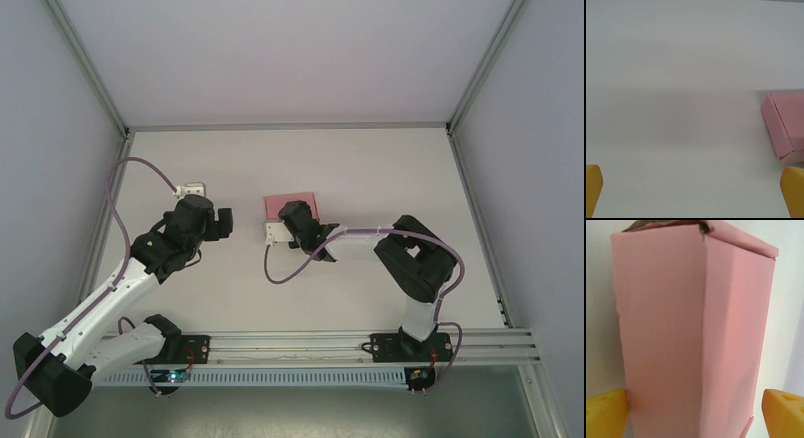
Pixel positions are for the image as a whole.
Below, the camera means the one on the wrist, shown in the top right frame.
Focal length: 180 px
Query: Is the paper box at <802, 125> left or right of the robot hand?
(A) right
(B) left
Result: (A) right
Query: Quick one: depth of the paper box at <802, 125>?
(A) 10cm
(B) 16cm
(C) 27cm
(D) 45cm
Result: (C) 27cm
